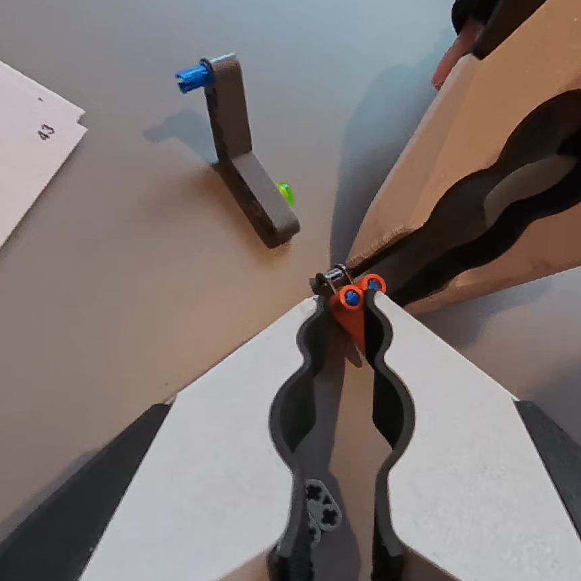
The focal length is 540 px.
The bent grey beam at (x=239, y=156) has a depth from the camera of 16.2 centimeters.
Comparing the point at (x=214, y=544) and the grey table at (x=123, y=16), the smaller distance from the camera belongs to the point at (x=214, y=544).
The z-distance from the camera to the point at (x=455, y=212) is 18.3 centimeters.
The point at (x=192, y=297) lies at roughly 15.3 centimeters from the camera.
